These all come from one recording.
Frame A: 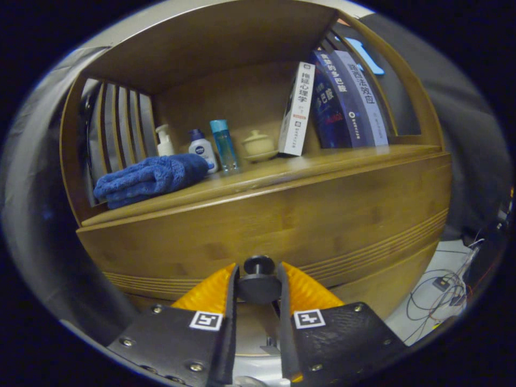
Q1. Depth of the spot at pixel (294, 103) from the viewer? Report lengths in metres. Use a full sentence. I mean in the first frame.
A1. The z-distance from the camera to the spot at pixel (294, 103) is 0.289 metres.

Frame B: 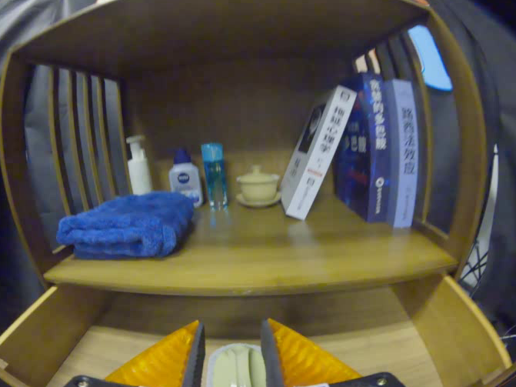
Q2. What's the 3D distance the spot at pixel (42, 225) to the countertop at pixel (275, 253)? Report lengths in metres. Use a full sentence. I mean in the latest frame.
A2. The spot at pixel (42, 225) and the countertop at pixel (275, 253) are 0.319 metres apart.

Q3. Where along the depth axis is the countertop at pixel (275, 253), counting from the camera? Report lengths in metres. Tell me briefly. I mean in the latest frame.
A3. The countertop at pixel (275, 253) sits 0.288 metres from the camera.

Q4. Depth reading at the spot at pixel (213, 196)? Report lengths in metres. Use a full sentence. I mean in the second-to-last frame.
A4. The camera sees the spot at pixel (213, 196) at a depth of 0.145 metres.

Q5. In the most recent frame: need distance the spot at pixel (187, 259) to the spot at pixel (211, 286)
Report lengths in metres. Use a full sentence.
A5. The straight-line distance between the spot at pixel (187, 259) and the spot at pixel (211, 286) is 0.072 metres.

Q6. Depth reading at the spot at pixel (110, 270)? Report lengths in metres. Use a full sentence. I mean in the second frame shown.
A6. The depth at the spot at pixel (110, 270) is 0.252 metres.

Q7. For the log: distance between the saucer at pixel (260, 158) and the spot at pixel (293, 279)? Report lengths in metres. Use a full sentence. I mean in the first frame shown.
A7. Measured in 3D, the distance from the saucer at pixel (260, 158) to the spot at pixel (293, 279) is 0.315 metres.

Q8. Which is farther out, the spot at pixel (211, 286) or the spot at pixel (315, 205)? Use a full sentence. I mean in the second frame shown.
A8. Depth comparison of the spot at pixel (211, 286) and the spot at pixel (315, 205): the farther is the spot at pixel (315, 205).

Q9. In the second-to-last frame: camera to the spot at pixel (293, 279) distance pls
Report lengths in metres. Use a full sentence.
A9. Seen from the camera, the spot at pixel (293, 279) lies at a depth of 0.111 metres.

